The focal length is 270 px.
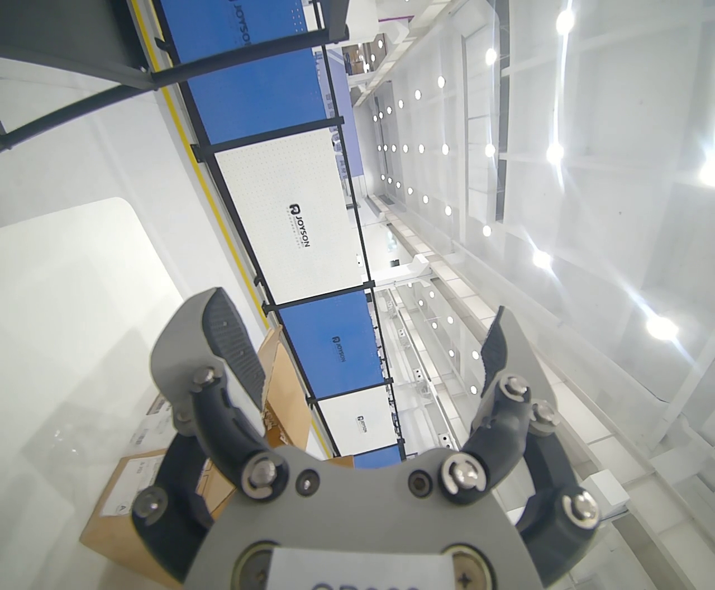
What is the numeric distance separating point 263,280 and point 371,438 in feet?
10.10

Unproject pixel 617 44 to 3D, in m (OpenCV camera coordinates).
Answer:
(2.483, -2.465, 2.196)

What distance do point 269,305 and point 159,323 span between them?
99.17 inches

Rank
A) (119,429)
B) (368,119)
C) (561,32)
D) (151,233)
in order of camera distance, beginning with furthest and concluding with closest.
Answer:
1. (368,119)
2. (561,32)
3. (151,233)
4. (119,429)

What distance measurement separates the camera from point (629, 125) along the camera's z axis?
2418 millimetres

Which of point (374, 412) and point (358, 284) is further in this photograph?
point (374, 412)

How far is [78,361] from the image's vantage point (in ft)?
1.09

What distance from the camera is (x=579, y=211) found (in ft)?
10.83

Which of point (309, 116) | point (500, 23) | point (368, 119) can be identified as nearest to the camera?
point (309, 116)

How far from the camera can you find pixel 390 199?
26.499ft

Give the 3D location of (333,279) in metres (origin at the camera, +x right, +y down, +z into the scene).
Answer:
(-0.325, -0.185, 2.919)

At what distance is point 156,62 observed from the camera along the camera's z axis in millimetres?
1768

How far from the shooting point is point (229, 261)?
2411mm

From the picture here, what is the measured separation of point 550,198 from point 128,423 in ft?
15.33

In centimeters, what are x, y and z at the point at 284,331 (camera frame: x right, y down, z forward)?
(-92.1, 41.2, 312.5)

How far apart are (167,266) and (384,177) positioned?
742.6 cm

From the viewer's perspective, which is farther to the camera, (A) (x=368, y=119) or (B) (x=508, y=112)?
(A) (x=368, y=119)

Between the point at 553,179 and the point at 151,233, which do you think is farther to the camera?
the point at 553,179

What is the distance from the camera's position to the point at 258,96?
2.06m

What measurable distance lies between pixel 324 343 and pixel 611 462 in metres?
5.31

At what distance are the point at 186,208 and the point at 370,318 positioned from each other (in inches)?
82.54

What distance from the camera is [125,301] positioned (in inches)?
17.00

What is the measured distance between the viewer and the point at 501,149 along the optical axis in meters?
4.10
